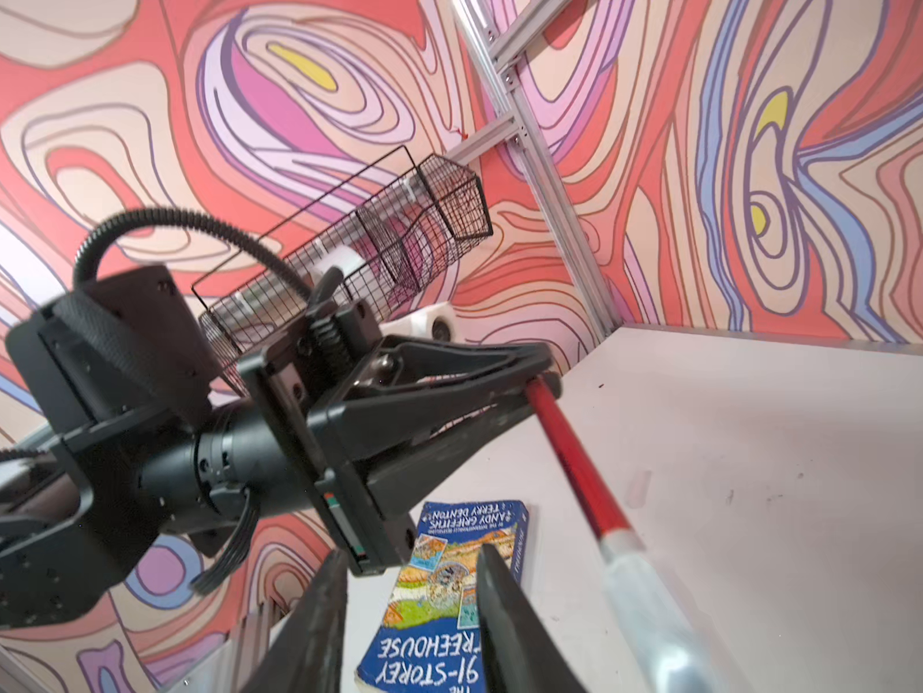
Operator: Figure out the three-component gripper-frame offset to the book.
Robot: Reaching the book means the fingers travel 0.007 m right, 0.302 m down and 0.136 m forward.
